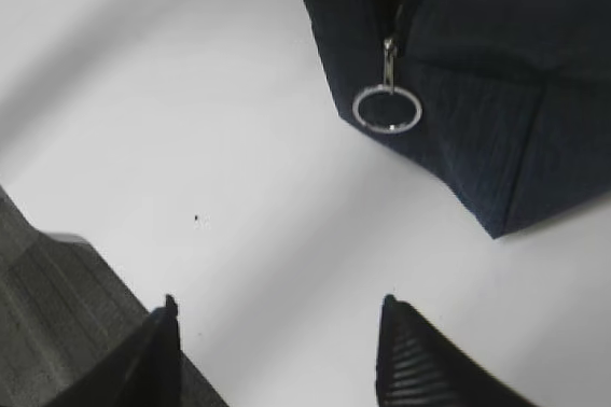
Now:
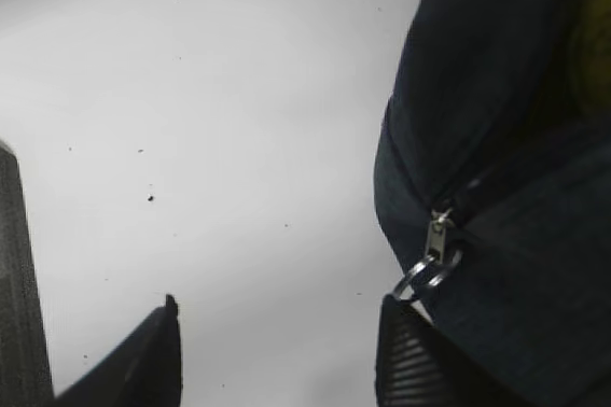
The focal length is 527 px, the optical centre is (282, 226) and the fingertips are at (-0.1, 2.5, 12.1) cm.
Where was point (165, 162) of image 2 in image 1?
[200, 189]
